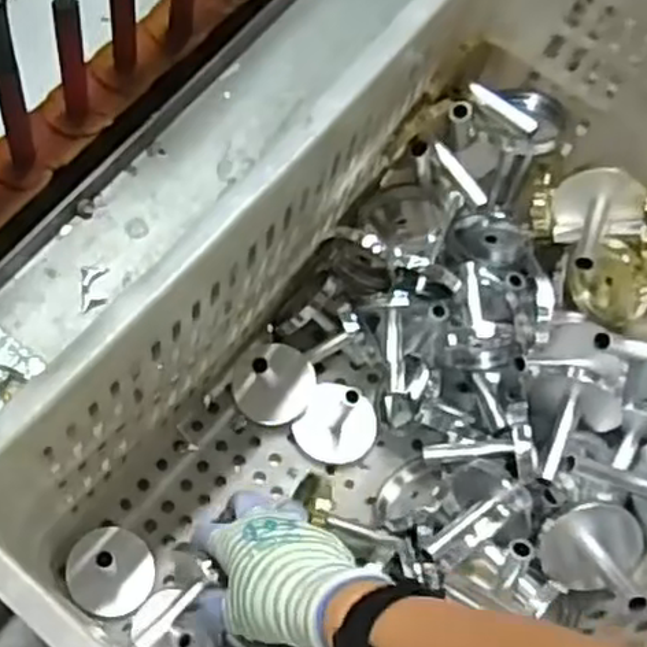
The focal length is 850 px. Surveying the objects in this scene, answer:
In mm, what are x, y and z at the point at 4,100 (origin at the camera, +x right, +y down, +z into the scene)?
(-188, -131, 484)

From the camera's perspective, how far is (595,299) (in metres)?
0.693

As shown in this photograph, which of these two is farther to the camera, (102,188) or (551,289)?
(551,289)

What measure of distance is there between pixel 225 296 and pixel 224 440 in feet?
0.649

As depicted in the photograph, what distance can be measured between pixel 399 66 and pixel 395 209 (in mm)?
188

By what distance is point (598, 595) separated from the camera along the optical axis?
0.609 m

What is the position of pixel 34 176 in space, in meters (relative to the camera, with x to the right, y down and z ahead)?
(-0.189, -0.097, 0.538)

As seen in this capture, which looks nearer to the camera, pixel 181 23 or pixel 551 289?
pixel 181 23

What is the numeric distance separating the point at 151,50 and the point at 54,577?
38.6 cm

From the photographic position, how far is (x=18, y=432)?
1.231 ft

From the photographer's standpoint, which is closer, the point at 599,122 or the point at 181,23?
the point at 181,23

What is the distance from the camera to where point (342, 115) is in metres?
0.488

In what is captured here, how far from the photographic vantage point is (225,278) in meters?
0.485

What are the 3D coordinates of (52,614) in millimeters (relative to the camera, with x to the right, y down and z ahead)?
(-117, 127, 348)

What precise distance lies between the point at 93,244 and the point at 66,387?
17.2 cm

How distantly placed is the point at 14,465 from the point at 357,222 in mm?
368

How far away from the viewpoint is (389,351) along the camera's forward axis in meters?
0.692

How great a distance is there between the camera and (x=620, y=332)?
2.194 feet

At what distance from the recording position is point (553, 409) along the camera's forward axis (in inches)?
24.76

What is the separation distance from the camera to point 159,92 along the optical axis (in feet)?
1.933

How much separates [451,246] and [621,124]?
0.478 feet
